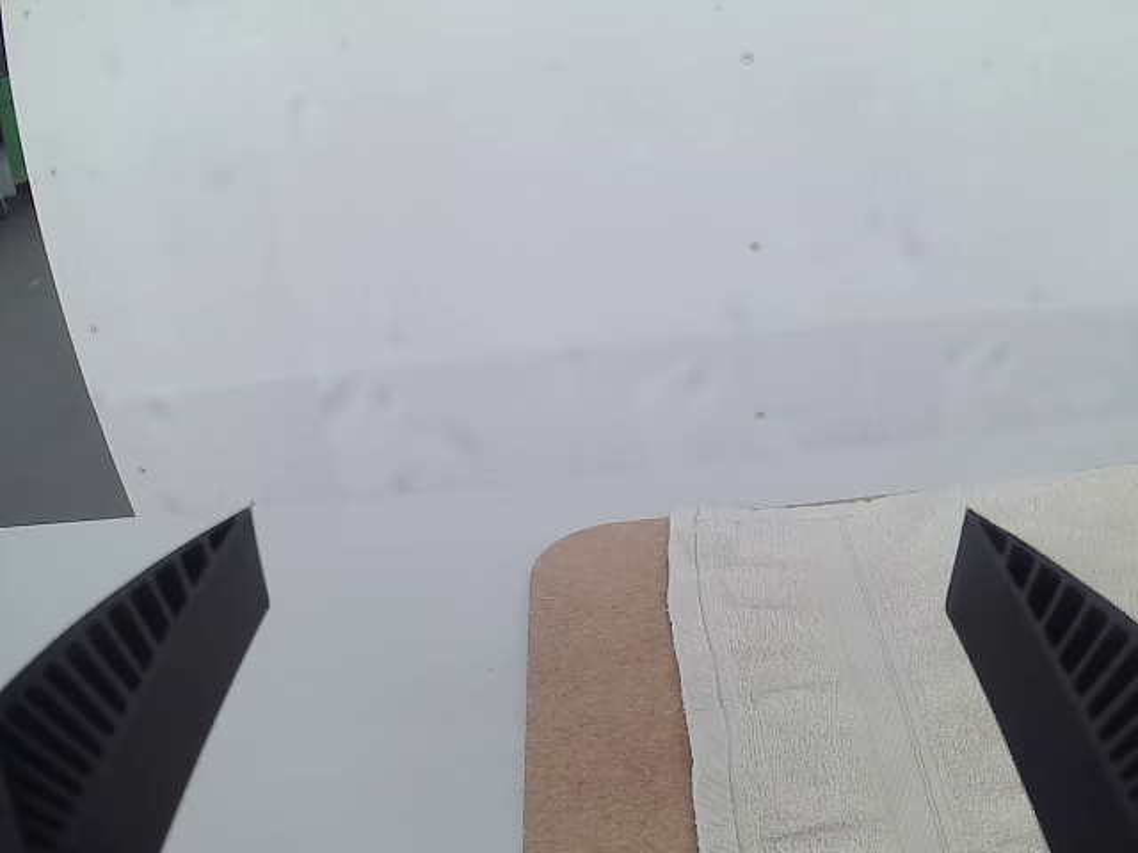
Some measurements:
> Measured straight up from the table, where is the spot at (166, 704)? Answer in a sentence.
Its height is 21.7 centimeters.
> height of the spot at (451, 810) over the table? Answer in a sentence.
Its height is 0.0 centimeters.
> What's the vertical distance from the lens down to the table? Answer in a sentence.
The camera is at 28.8 centimeters.
